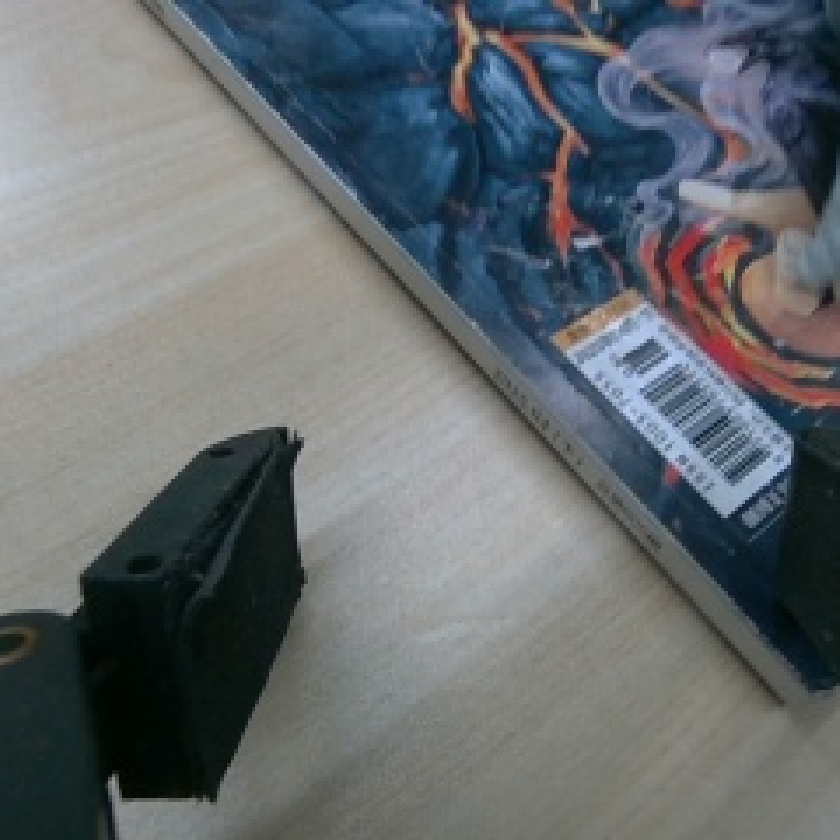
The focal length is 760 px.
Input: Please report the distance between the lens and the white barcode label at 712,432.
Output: ~11.9 centimeters
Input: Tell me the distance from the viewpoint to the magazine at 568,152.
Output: ~14.9 centimeters
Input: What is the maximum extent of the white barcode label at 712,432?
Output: ~3.9 centimeters
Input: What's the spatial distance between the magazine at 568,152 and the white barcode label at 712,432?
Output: ~6.5 centimeters
